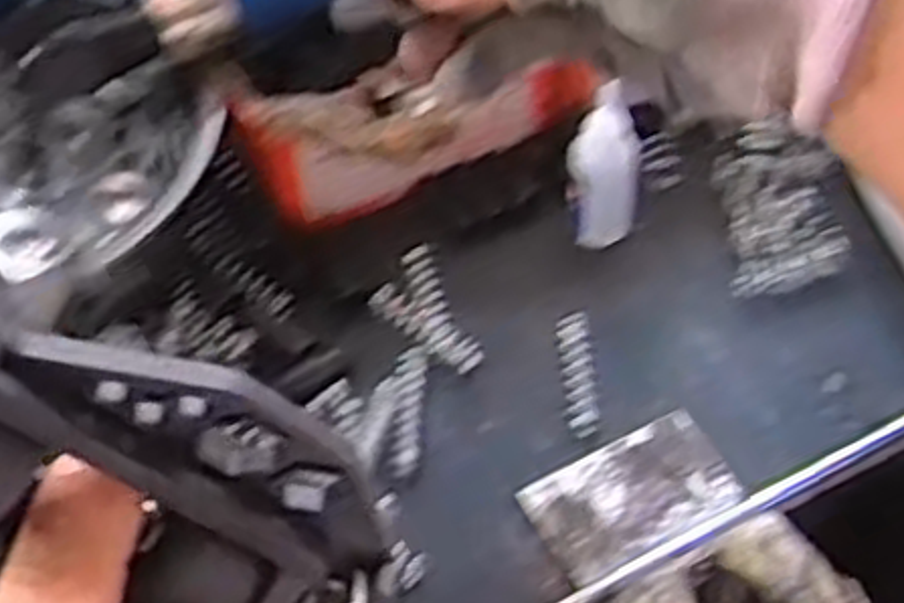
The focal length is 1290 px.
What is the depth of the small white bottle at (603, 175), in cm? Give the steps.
Endpoints: (607, 80), (597, 249)
Physical size: about 7.1 cm
Size in pixels = sqrt((607 - 597)^2 + (249 - 80)^2) = 169 px
Distance = focal length * physical size / size in pixels = 1290 * 7.1 / 169 = 54.2 cm
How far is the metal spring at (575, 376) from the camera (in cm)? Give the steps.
Endpoints: (570, 313), (586, 441)
Physical size: about 5.3 cm
Size in pixels = sqrt((586 - 570)^2 + (441 - 313)^2) = 129 px
Distance = focal length * physical size / size in pixels = 1290 * 5.3 / 129 = 53.0 cm
